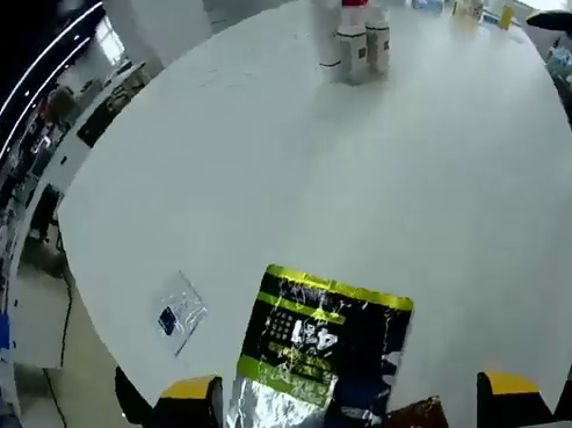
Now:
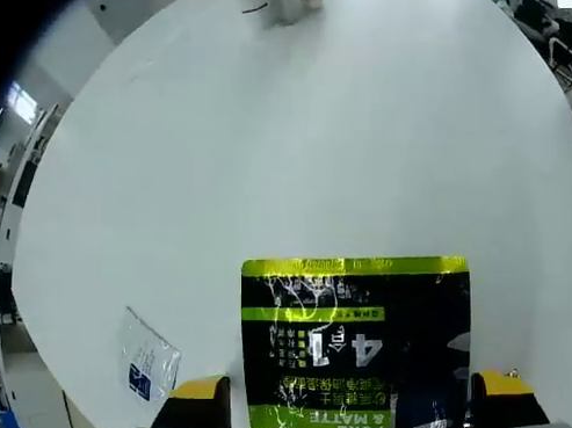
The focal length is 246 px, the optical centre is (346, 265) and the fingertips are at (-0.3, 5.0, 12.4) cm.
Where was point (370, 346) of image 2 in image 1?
[329, 338]
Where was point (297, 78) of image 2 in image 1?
[349, 135]
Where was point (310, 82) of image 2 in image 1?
[357, 142]
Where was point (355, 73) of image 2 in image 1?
[394, 141]
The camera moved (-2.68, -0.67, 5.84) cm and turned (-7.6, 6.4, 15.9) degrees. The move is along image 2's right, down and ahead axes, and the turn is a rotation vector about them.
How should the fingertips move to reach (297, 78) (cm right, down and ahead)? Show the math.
Same point in image 1: (349, 135)
Lens distortion: too large to triangulate
Depth ≈ 15.0 cm
Right of the camera ≈ -3.9 cm
Down from the camera ≈ -14.9 cm
Offset = (right, down, depth) − fingertips = (-3.9, -14.9, 15.0) − (-0.3, 5.0, 12.4) = (-3.6, -19.9, 2.6) cm
Between the fingers? no
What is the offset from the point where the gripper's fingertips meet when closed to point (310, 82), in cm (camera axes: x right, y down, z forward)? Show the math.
Same point in image 1: (357, 142)
Lens distortion: too large to triangulate
Depth ≈ 14.8 cm
Right of the camera ≈ -2.8 cm
Down from the camera ≈ -14.0 cm
Offset = (right, down, depth) − fingertips = (-2.8, -14.0, 14.8) − (-0.3, 5.0, 12.4) = (-2.5, -19.0, 2.4) cm
Between the fingers? no
